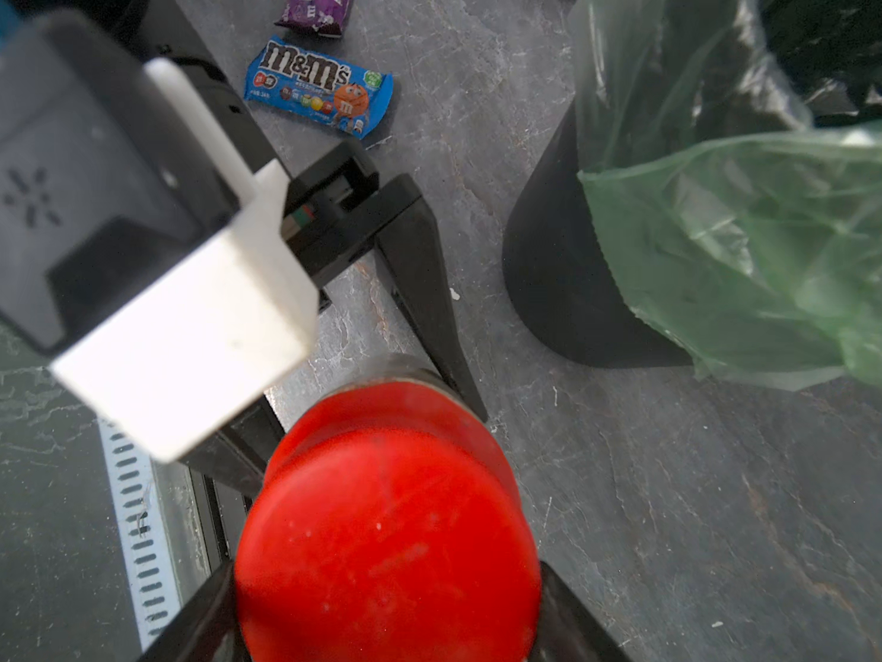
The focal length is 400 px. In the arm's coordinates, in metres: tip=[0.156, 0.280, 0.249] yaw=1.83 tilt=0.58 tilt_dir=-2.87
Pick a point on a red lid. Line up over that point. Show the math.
Red lid: pixel (389, 585)
Where the gripper would land: (386, 582)
Gap right in the image ≈ 0.001 m
Gap up in the image ≈ 0.007 m
Image right, in the arm's axes = (cos(yaw), sin(yaw)) = (cos(1.83), sin(1.83)) = (-0.256, 0.967)
Image up, in the arm's axes = (-sin(yaw), cos(yaw)) = (-0.967, -0.256)
Move = gap right * image right + gap up * image up = 0.001 * (-0.256, 0.967) + 0.007 * (-0.967, -0.256) = (-0.007, -0.001) m
Goal = tip + move = (0.156, 0.280) + (-0.007, -0.001) = (0.149, 0.279) m
Distance to move = sqrt((-0.007)^2 + (-0.001)^2) = 0.007 m
Lined up already (within 0.02 m)? 0.007 < 0.02, so yes
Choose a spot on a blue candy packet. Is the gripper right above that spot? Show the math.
Blue candy packet: pixel (298, 80)
Where the gripper would land: (386, 582)
Gap right in the image ≈ -0.082 m
Gap up in the image ≈ 0.302 m
Image right, in the arm's axes = (cos(yaw), sin(yaw)) = (cos(1.83), sin(1.83)) = (-0.256, 0.967)
Image up, in the arm's axes = (-sin(yaw), cos(yaw)) = (-0.967, -0.256)
Move = gap right * image right + gap up * image up = -0.082 * (-0.256, 0.967) + 0.302 * (-0.967, -0.256) = (-0.271, -0.157) m
Goal = tip + move = (0.156, 0.280) + (-0.271, -0.157) = (-0.115, 0.123) m
Distance to move = sqrt((-0.271)^2 + (-0.157)^2) = 0.313 m
Lined up (within 0.02 m)? 0.313 >= 0.02, so no
